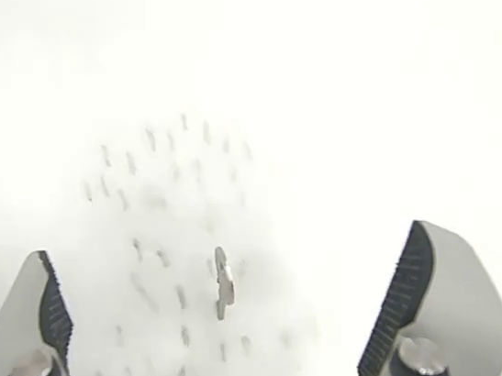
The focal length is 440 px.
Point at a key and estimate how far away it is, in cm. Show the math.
Position in the image: (226, 282)
Endpoints: (223, 249), (225, 311)
Apparent span = √((225 − 223)² + (311 − 249)²) = 62 px
Physical span ≈ 2.3 cm
Distance from the camera = focal length × physical span / apparent span = 440 × 2.3 / 62 = 16.3 cm
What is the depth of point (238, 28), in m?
0.172
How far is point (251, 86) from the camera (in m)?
0.172
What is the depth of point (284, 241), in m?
0.173
